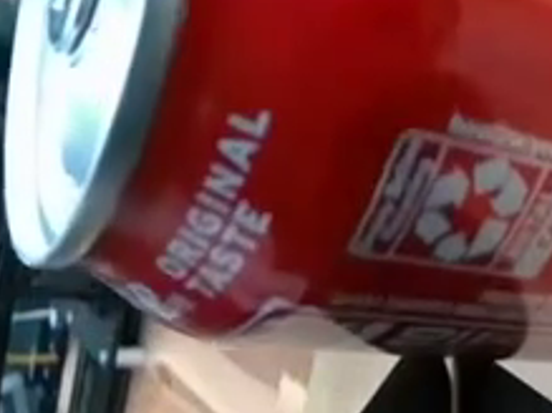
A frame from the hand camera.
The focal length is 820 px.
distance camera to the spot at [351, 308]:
8 centimeters
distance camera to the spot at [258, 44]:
7 centimeters
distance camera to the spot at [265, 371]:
41 centimeters
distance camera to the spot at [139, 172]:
7 centimeters
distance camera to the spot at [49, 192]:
8 centimeters
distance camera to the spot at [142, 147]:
7 centimeters
